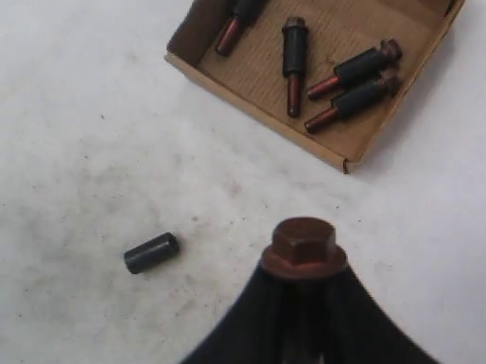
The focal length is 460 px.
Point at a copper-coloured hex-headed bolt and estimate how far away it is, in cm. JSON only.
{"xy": [360, 67], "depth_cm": 35.4}
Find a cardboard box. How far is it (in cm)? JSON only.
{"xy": [355, 1], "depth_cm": 38.5}
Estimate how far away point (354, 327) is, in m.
0.08
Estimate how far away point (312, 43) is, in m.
0.38
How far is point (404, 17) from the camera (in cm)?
37.7
